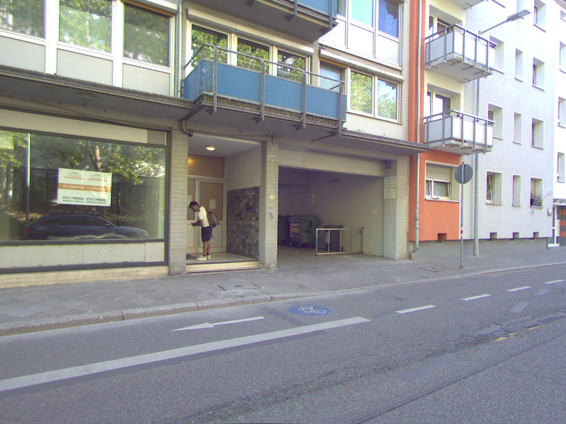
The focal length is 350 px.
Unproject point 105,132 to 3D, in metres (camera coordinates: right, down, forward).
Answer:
(-3.84, -1.65, 7.36)

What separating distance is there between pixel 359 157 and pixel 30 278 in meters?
9.93

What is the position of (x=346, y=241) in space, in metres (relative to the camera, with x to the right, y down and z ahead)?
(2.59, 1.18, 14.50)

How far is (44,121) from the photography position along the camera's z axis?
264 inches

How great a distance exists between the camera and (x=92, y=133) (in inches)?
284

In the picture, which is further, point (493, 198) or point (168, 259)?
point (493, 198)

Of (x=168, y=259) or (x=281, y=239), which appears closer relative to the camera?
(x=168, y=259)

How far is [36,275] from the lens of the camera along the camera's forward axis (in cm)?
664

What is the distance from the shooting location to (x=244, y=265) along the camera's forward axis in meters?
9.43

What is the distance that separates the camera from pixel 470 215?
47.7 ft

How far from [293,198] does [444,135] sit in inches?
302

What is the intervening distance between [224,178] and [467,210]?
989cm

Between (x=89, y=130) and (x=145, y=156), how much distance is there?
7.68ft

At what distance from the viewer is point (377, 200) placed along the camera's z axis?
1315cm

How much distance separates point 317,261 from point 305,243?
19.0ft

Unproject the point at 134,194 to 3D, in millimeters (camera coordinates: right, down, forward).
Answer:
(-5048, -581, 11543)

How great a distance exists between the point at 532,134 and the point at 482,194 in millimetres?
5952

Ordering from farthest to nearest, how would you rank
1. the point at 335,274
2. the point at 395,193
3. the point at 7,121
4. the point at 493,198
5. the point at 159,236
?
the point at 493,198
the point at 395,193
the point at 335,274
the point at 159,236
the point at 7,121

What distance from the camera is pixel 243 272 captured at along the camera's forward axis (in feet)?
27.7

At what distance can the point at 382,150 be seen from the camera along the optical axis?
12.0 meters

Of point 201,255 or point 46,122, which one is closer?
point 46,122

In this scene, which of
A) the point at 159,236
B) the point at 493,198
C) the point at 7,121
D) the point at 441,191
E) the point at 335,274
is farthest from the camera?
the point at 493,198

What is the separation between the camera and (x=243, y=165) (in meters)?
10.5
